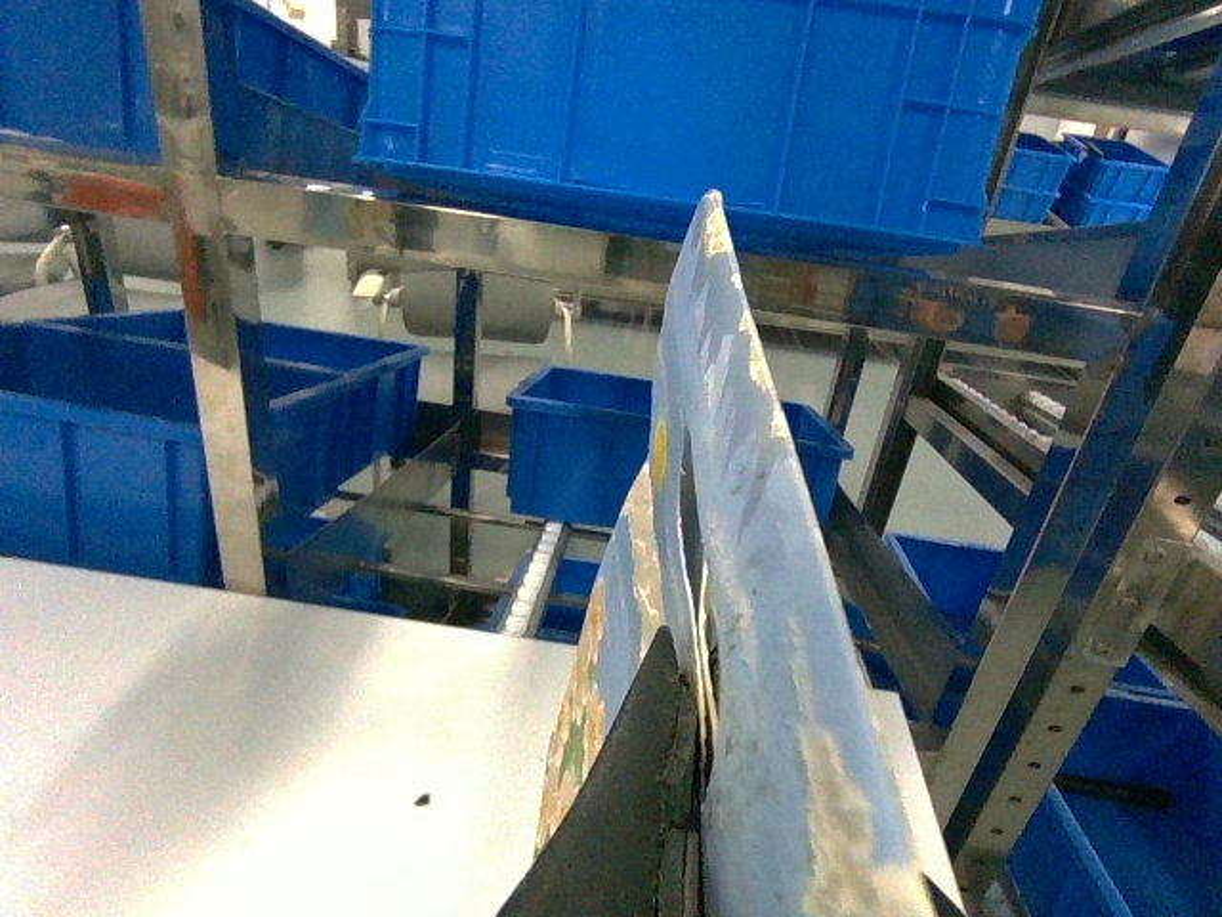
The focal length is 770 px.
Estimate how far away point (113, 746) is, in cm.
51.5
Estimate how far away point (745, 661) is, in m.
0.076
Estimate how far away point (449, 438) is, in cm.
126.3
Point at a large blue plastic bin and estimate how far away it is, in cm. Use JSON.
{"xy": [842, 123], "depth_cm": 46.7}
